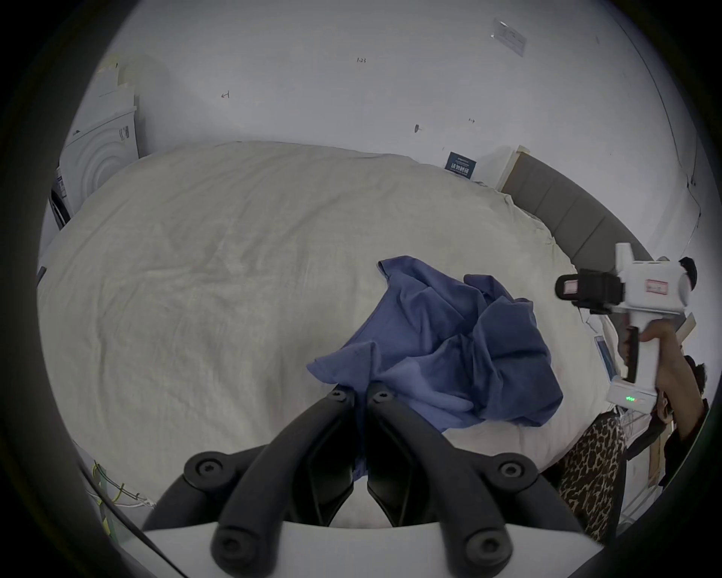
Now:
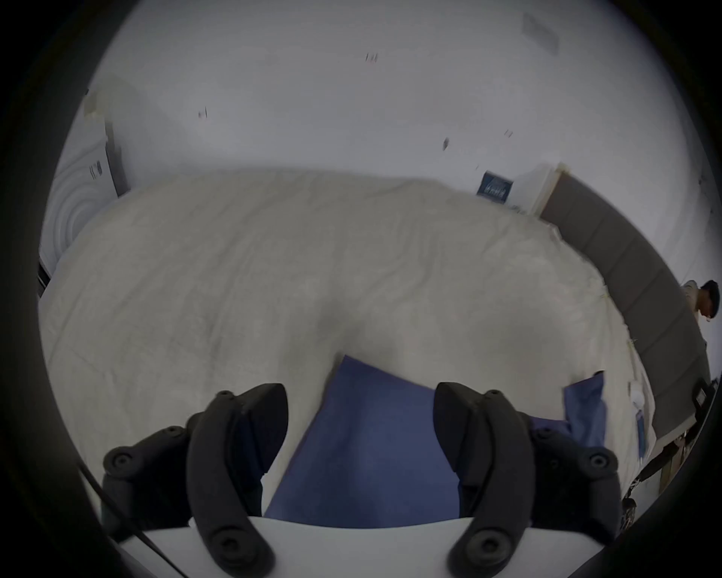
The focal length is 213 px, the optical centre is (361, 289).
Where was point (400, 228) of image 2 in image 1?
[369, 172]
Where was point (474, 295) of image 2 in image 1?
[412, 202]
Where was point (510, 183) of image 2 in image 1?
[474, 162]
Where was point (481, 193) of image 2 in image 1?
[448, 169]
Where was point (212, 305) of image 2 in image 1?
[249, 189]
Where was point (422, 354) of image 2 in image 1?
[369, 213]
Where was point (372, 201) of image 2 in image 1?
[353, 160]
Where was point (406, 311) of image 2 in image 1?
[363, 199]
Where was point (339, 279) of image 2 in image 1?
[324, 184]
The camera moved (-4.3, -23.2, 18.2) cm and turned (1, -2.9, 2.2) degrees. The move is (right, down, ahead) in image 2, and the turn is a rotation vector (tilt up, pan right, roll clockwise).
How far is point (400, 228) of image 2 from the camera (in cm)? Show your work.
Match in image 1: (369, 172)
Lens distortion: too large to triangulate
Depth: about 44.0 cm
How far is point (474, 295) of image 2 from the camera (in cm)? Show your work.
Match in image 1: (412, 202)
Lens distortion: too large to triangulate
Depth: about 32.9 cm
